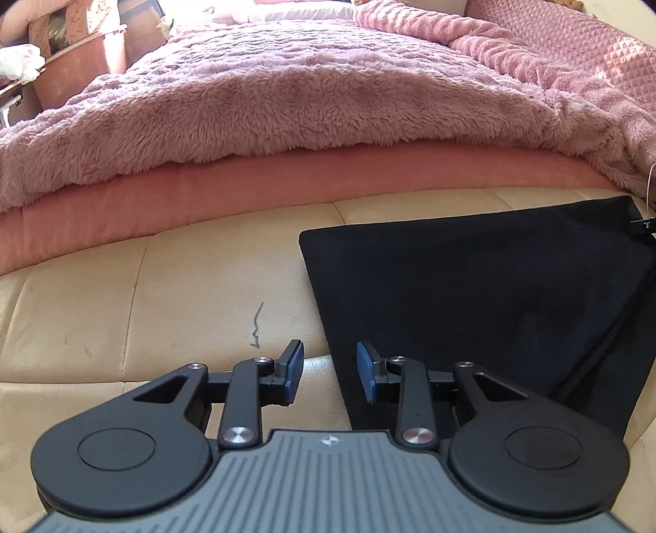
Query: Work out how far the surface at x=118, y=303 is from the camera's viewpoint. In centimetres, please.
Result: 21.3cm
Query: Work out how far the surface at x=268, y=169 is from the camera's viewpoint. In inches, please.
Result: 12.4in
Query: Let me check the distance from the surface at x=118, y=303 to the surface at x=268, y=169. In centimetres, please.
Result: 20.6cm
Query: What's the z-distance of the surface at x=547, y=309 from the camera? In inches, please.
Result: 7.9in
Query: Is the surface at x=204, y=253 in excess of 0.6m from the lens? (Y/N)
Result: N
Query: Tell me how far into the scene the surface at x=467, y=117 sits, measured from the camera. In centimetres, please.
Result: 33.9cm
